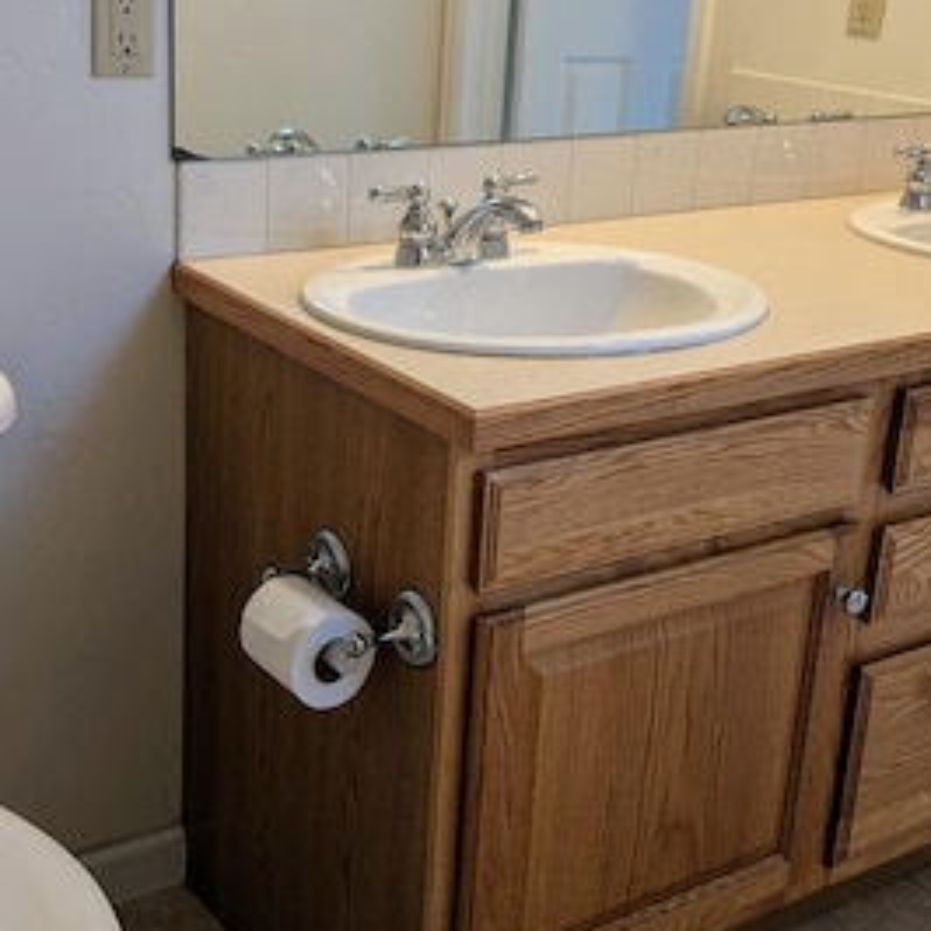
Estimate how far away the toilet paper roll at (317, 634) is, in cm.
141.1
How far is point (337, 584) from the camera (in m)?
1.411
